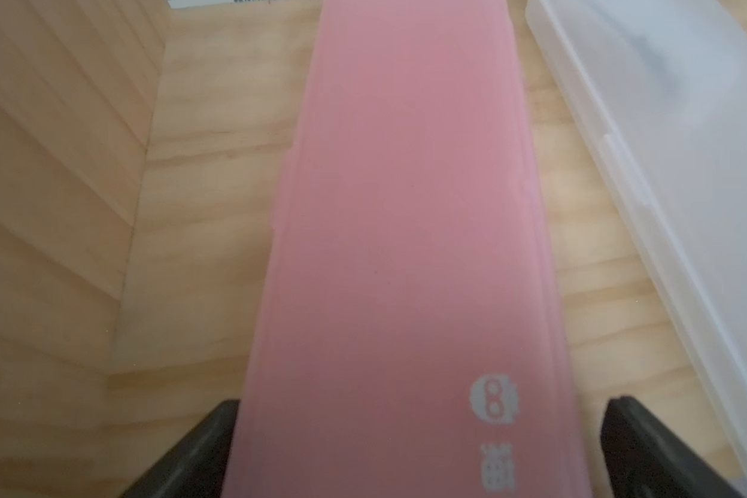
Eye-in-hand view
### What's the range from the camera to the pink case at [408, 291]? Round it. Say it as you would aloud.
Ten centimetres

